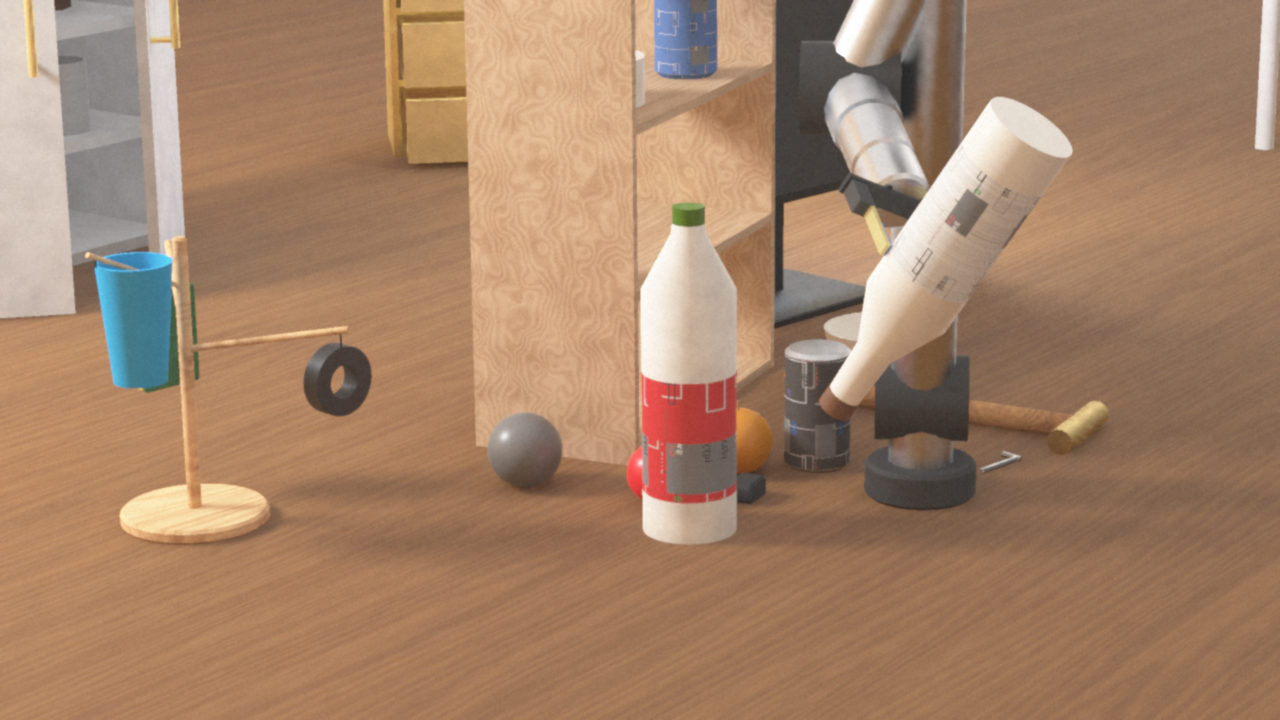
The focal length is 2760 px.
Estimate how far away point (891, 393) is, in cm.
262.7
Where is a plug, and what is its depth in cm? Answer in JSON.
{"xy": [750, 488], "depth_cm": 265.6}
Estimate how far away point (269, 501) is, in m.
2.686
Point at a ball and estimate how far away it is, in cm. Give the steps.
Location: (525, 449)
Edge pixels: (498, 423), (551, 476)
Size in the image = √((551 - 498)² + (476 - 423)²) = 75 px
Real size ≈ 7.3 cm
Depth = focal length × real size / size in the image = 2760 × 7.3 / 75 = 268.6 cm
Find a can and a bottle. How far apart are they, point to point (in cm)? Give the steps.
Can: at (803, 412), depth ≈ 273.5 cm
Bottle: at (689, 388), depth ≈ 251.7 cm
Offset across the image ≈ 12.0 cm
Depth offset = 273.5 - 251.7 = 21.8 cm
Total distance = √(offset across the image² + depth offset²) = √(12.0² + 21.8²) = 24.9 cm
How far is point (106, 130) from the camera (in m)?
3.611
